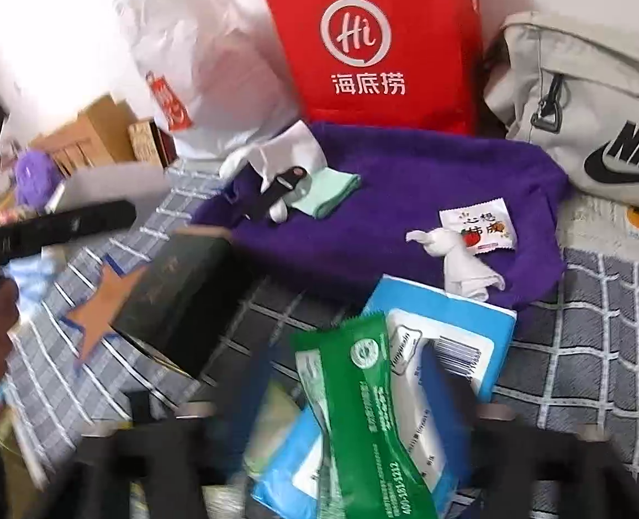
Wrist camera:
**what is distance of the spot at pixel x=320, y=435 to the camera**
15.8 cm

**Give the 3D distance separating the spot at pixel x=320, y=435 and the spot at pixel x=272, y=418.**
5.1 cm

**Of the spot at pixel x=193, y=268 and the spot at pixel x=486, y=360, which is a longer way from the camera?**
the spot at pixel x=193, y=268

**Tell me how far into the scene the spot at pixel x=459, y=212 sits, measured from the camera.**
30.0 cm

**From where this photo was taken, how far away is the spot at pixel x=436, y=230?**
27.0 cm

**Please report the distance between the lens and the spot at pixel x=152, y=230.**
44.1 cm

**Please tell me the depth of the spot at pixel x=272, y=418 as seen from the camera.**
19.8 cm

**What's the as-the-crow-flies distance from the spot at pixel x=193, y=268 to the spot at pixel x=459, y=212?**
24.3 cm

